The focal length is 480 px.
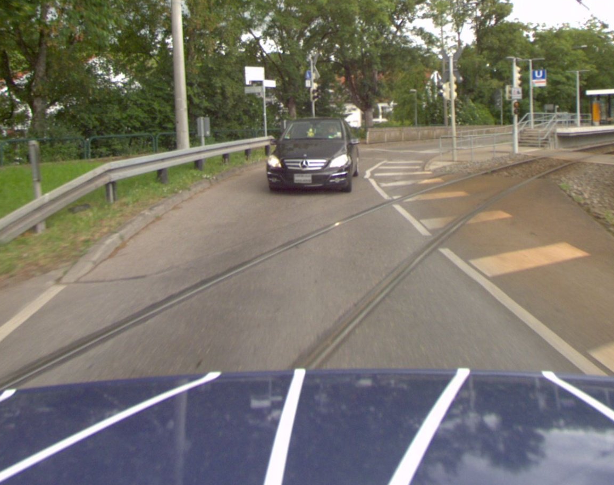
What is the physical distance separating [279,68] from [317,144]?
18643 millimetres

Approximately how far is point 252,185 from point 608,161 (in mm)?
13184

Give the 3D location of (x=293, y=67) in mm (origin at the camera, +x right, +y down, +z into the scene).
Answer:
(-667, -8622, 22918)

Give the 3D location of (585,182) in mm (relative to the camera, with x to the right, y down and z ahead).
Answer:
(7100, -1560, 12438)

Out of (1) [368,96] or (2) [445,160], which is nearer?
(2) [445,160]

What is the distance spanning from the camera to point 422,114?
4409cm

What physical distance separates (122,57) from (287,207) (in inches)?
738

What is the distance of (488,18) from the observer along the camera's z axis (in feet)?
126

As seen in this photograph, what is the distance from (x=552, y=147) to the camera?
1013 inches

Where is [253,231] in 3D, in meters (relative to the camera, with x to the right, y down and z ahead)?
(-0.80, -0.20, 7.36)

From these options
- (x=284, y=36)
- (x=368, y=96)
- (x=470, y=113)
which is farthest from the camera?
(x=470, y=113)

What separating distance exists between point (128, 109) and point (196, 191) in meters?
11.1

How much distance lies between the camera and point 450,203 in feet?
30.4

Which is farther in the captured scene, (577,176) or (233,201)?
(577,176)

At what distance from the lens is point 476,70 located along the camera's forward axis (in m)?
41.4

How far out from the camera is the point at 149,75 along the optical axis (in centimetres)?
2385

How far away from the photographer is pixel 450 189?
10.9 m

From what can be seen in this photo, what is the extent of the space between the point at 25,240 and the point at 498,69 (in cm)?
5967

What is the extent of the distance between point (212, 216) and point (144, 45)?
53.8 feet

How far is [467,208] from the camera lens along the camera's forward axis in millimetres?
8826

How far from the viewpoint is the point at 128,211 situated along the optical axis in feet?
25.1

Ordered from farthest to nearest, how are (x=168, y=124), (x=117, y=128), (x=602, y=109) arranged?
(x=602, y=109) → (x=168, y=124) → (x=117, y=128)

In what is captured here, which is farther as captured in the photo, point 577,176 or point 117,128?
point 117,128
